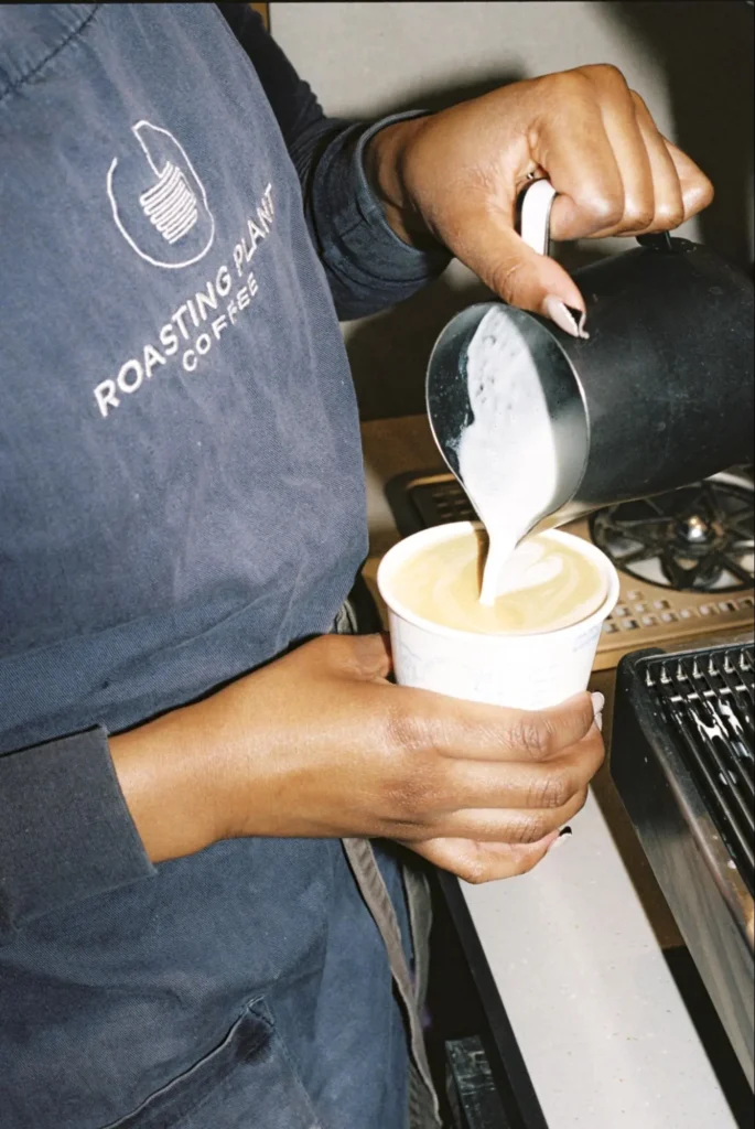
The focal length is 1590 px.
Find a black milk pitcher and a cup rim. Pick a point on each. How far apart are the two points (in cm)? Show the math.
Black milk pitcher: at (626, 372), depth ≈ 55.5 cm
Cup rim: at (471, 526), depth ≈ 63.7 cm
Offset in the image plane ≈ 7.2 cm
Depth offset = 63.7 - 55.5 = 8.2 cm
Total distance = sqrt(offset in the image plane^2 + depth offset^2) = sqrt(7.2^2 + 8.2^2) = 10.9 cm
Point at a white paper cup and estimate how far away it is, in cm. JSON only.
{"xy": [492, 653], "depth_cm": 53.5}
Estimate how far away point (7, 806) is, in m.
0.537
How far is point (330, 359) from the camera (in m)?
0.697
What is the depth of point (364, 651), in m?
0.612
